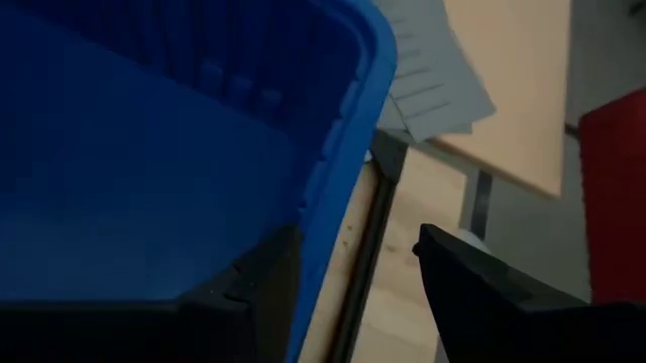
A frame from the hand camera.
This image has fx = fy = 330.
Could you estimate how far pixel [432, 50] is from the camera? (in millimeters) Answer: Roughly 549 mm.
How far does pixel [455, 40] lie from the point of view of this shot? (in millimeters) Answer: Approximately 576 mm.
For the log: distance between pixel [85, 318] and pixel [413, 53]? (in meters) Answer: roughly 0.572 m
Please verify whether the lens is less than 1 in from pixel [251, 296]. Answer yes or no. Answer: no
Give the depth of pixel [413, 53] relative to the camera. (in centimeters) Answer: It's 53.4 cm away.
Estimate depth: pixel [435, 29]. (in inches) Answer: 22.3 in, roughly.
